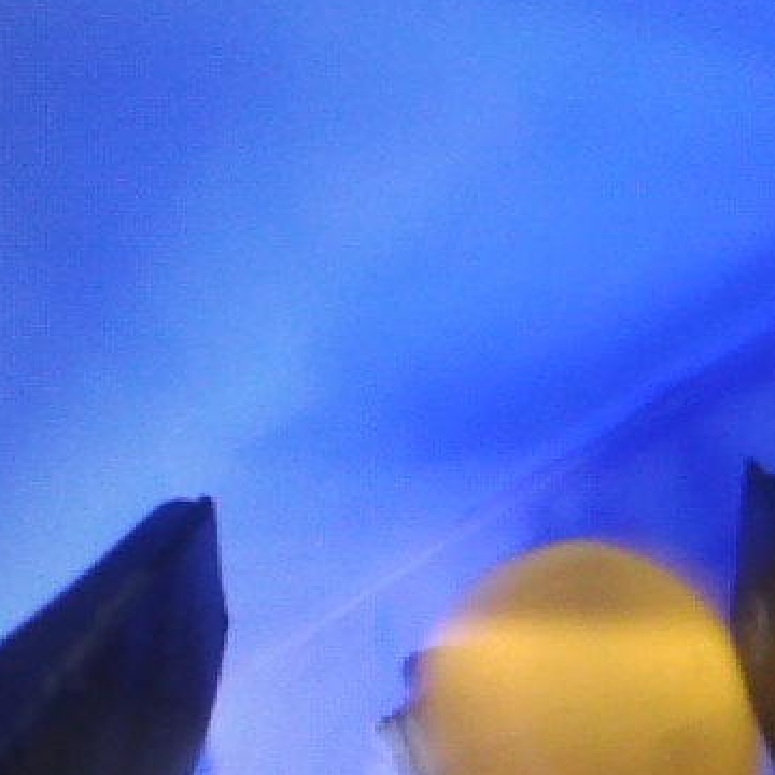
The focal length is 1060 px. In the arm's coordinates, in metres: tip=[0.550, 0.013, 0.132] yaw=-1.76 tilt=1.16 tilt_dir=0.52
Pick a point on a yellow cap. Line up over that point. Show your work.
Yellow cap: at (590, 672)
Going straight down, the gripper lands at: (671, 583)
Error right in the image ≈ -0.006 m
Error up in the image ≈ -0.010 m
Image right, in the arm's axes = (cos(yaw), sin(yaw)) = (cos(-1.76), sin(-1.76)) = (-0.188, -0.982)
Image up, in the arm's axes = (-sin(yaw), cos(yaw)) = (0.982, -0.188)
Move = error right * image right + error up * image up = -0.006 * (-0.188, -0.982) + (-0.010) * (0.982, -0.188) = (-0.009, 0.008) m
New position = tip + move = (0.550, 0.013) + (-0.009, 0.008) = (0.541, 0.021) m
Distance to move = sqrt((-0.009)^2 + 0.008^2) = 0.012 m
Already lined up (within 0.02 m)? 0.012 < 0.02, so yes
